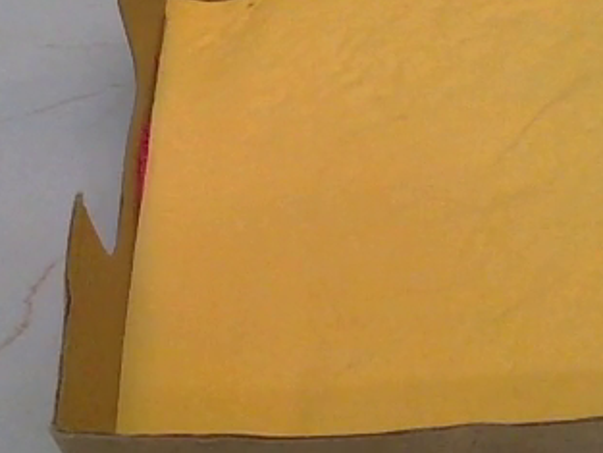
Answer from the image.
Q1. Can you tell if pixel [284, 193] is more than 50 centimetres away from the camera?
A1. No

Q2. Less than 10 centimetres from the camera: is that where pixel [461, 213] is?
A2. No

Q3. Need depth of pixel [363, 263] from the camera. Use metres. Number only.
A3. 0.194

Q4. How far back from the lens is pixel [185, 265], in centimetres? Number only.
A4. 19.3

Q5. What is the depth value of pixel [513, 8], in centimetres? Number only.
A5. 26.5

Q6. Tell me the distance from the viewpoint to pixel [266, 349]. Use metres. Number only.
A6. 0.177

